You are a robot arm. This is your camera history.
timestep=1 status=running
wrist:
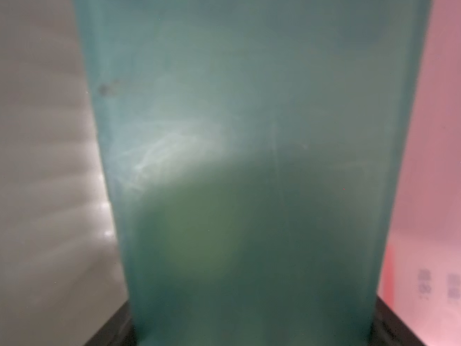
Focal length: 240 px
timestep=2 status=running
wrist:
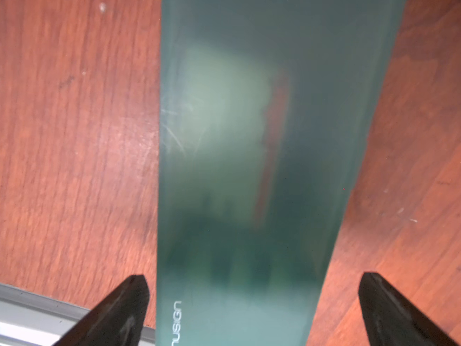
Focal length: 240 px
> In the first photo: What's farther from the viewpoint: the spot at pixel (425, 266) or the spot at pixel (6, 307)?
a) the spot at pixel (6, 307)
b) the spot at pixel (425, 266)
a
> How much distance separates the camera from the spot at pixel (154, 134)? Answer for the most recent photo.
4 inches
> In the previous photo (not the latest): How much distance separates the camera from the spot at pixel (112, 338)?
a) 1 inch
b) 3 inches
b
